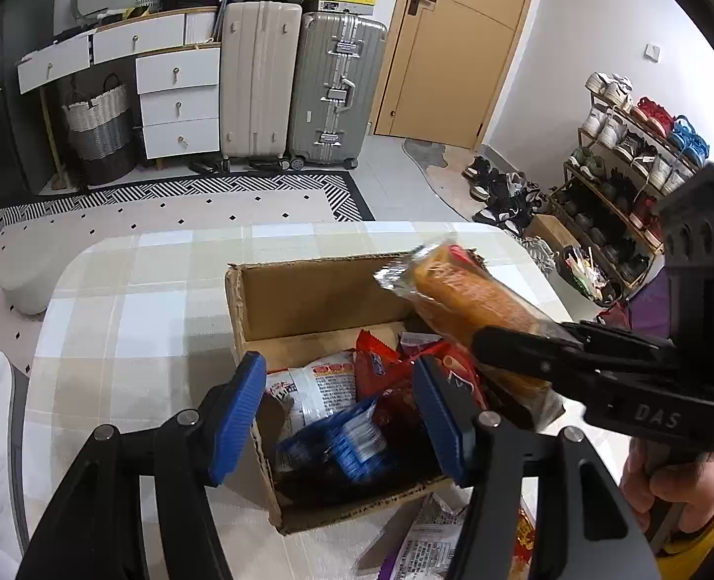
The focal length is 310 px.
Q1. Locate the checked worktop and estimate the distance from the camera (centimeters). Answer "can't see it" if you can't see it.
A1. (150, 316), 29 centimetres

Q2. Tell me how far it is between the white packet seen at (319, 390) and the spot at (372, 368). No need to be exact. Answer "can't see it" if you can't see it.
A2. 5 centimetres

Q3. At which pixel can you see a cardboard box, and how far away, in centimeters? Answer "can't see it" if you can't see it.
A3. (299, 286), 25 centimetres

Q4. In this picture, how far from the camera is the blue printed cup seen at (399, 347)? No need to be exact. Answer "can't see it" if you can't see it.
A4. can't see it

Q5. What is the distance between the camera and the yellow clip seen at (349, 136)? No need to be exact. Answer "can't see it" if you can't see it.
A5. can't see it

